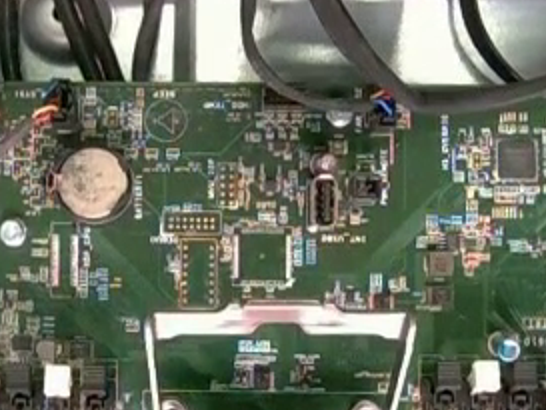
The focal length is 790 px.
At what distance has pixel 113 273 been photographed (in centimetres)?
22.7

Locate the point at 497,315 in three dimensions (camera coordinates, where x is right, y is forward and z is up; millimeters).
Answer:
(64, 232, -32)

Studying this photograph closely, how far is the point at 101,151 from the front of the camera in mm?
223

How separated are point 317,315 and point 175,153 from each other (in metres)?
0.062

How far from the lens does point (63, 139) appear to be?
0.229 m

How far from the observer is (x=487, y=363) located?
21.2cm

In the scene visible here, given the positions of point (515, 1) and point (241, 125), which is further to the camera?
point (515, 1)

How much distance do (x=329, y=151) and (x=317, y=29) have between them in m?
0.042

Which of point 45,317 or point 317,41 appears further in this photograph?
point 317,41

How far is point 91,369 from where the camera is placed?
0.209 meters

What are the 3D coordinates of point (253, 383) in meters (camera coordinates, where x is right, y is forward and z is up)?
(-0.006, 0.227, -0.051)

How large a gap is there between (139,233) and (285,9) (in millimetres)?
83

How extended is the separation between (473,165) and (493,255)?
27 millimetres

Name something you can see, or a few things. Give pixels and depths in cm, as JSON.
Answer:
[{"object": "cpu cover", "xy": [281, 321], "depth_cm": 22.8}]

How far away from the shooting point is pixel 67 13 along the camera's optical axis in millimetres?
239

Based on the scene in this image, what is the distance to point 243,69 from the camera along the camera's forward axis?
0.246 metres

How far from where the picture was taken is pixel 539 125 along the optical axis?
23.6 centimetres
